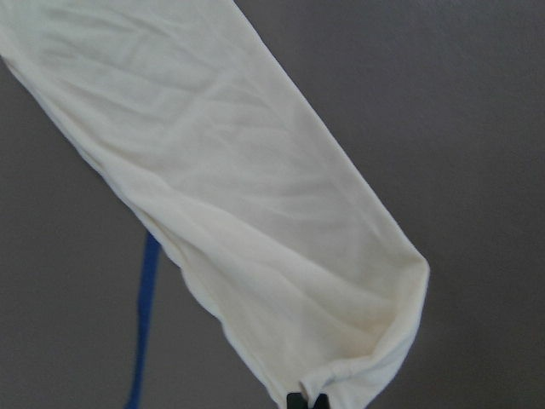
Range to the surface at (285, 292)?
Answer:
Approx. 21.0 centimetres.
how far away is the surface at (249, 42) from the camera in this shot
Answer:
Approx. 21.7 centimetres.
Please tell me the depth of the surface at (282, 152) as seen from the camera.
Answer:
Approx. 21.2 centimetres.
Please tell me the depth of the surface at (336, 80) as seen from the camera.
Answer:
Approx. 20.6 centimetres.
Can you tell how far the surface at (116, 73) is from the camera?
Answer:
Approx. 23.9 centimetres.
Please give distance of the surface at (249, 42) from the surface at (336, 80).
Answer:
Approx. 5.4 centimetres.
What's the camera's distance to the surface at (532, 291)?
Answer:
Approx. 18.2 centimetres.
